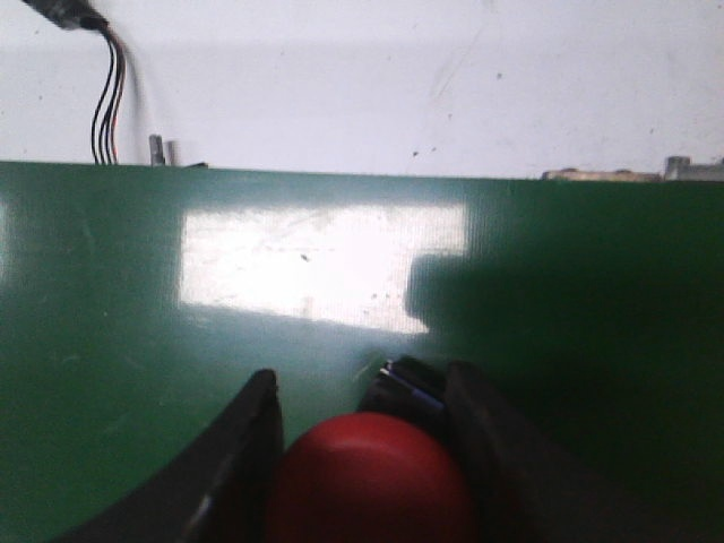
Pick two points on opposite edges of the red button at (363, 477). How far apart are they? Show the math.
Real span ≈ 3.2 cm
Edges: (275, 477), (463, 477)
Span in the image = 463 - 275 = 188 px
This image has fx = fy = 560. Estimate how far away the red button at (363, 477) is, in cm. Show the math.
Depth = focal length × real span / span in the image = 560 × 3.2 / 188 = 9.5 cm
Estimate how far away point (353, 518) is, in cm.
8.9
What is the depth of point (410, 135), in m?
0.252
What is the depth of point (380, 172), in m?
0.253
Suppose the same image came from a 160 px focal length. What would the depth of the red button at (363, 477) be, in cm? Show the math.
Depth = focal length × real span / span in the image = 160 × 3.2 / 188 = 2.7 cm
